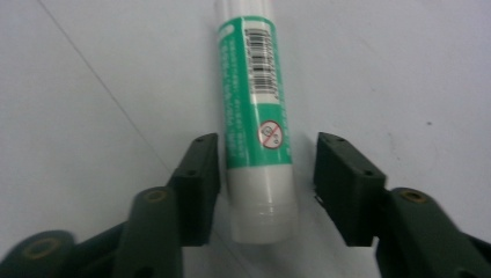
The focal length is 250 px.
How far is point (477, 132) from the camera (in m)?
0.114
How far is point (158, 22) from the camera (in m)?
0.120
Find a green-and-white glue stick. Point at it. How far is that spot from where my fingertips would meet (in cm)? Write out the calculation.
Where the fingertips would meet: at (265, 153), depth ≈ 11.2 cm
Green-and-white glue stick: at (255, 116), depth ≈ 8.7 cm
Forward = object depth - fingertip depth = 8.7 - 11.2 = -2.5 cm
Right of the fingertips ≈ -0.5 cm
Down from the fingertips ≈ -1.4 cm
Total distance = √(forward² + right² + down²) = √((-2.5)² + (-0.5)² + (-1.4)²) = 2.9 cm
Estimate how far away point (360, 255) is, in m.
0.106
